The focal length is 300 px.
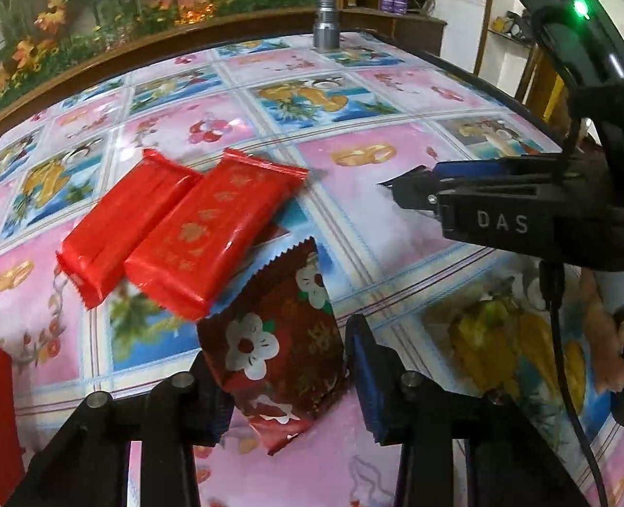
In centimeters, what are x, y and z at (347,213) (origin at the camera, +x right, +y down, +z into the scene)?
(2.1, -2.3, 17.5)

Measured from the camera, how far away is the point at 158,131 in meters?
0.24

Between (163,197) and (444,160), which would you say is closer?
(163,197)

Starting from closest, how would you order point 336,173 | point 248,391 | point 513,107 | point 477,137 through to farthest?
point 248,391, point 336,173, point 477,137, point 513,107

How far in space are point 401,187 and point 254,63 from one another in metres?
0.34

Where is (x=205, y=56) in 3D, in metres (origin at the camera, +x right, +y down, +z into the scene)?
(-0.177, -0.333, 0.400)

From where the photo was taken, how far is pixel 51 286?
0.14m

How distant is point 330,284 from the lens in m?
0.15

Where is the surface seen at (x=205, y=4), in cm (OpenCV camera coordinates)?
(-41.8, -101.8, 83.7)

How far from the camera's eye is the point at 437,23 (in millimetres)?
1137

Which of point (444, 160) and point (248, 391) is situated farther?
point (444, 160)

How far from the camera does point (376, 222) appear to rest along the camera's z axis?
0.561 ft

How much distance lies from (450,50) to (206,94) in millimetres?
1578

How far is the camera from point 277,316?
79 mm

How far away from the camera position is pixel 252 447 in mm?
97

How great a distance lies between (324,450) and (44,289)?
0.19 meters

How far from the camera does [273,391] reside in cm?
7.8

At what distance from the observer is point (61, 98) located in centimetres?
34.6

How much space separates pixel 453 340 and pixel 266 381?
0.309 ft

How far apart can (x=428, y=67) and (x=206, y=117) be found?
36.0 centimetres

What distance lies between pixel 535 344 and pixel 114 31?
1410mm

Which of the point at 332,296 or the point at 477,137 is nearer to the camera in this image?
the point at 332,296

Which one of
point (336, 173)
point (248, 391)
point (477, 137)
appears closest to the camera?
point (248, 391)
